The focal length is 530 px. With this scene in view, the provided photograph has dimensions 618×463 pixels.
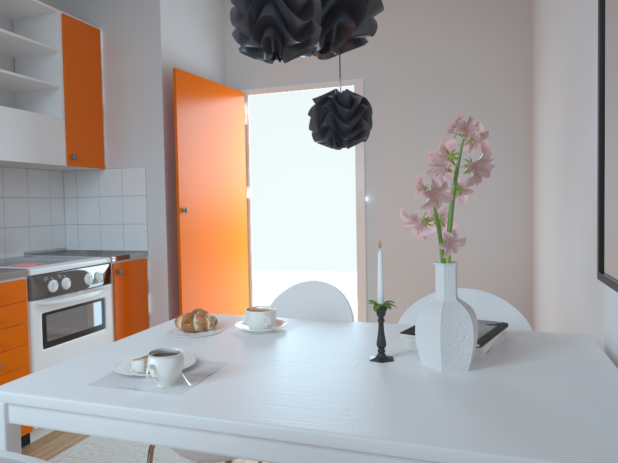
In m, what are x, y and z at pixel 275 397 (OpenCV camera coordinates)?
(-0.03, 0.34, 1.05)

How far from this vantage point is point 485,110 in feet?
12.0

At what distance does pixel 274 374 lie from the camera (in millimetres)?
1194

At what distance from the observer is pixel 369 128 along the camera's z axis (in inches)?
56.0

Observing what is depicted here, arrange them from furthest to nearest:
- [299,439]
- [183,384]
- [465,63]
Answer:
[465,63]
[183,384]
[299,439]

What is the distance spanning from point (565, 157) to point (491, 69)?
175 centimetres

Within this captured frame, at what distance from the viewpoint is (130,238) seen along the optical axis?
3.55m

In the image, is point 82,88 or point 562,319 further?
point 82,88

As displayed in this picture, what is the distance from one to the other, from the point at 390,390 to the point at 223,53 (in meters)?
3.67

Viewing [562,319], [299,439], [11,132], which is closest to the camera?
[299,439]

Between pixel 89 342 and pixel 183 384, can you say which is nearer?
pixel 183 384

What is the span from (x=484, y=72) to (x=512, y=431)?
3227 millimetres

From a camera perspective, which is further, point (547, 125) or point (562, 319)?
point (547, 125)

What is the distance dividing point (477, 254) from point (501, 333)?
7.80 feet

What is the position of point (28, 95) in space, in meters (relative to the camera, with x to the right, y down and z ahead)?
(-1.63, -0.80, 3.31)

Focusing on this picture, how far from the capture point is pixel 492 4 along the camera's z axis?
3.60 metres

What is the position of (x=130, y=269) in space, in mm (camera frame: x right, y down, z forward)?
(-1015, 276, 3332)

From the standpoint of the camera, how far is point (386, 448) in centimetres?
85

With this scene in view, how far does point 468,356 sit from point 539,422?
278 mm

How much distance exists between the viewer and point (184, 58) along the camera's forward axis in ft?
12.1

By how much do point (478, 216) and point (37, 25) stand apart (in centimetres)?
310

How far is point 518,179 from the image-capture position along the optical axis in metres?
3.60

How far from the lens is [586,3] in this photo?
167 cm
